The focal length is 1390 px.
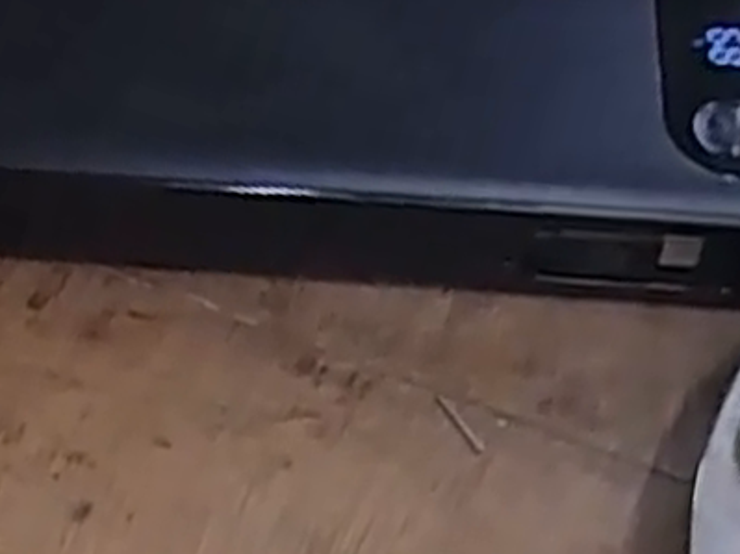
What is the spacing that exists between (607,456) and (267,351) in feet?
0.180

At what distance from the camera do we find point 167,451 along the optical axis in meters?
0.209

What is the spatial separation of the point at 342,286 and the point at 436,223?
0.89 inches

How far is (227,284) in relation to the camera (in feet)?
0.750

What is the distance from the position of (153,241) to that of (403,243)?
4.0 centimetres

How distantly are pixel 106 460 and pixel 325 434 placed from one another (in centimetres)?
3.3

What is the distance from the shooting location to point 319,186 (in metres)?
0.213

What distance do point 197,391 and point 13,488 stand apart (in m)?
0.032

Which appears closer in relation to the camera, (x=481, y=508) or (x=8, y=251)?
(x=481, y=508)

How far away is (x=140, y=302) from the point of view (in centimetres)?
22.6

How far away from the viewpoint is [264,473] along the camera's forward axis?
0.684 ft

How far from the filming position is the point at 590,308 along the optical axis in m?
0.226

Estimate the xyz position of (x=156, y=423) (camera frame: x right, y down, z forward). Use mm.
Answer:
(-33, 23, 213)

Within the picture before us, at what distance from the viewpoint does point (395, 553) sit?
200 millimetres

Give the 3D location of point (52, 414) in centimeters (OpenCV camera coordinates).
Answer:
(-4.9, 2.1, 21.4)

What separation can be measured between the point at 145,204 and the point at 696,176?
8.4 centimetres

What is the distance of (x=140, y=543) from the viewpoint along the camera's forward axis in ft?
0.660

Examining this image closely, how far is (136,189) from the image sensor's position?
0.213 meters

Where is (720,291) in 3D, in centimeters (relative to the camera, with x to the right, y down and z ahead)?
(5.5, 0.2, 22.4)
